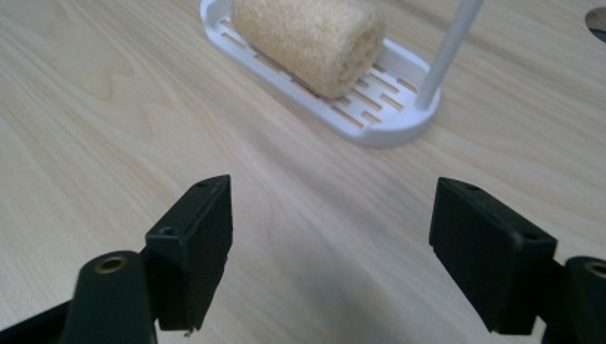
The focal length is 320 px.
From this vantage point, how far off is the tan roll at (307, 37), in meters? 0.157
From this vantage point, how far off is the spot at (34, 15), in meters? 0.222
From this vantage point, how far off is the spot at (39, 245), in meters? 0.145
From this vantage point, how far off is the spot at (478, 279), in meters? 0.079
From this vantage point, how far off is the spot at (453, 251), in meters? 0.090
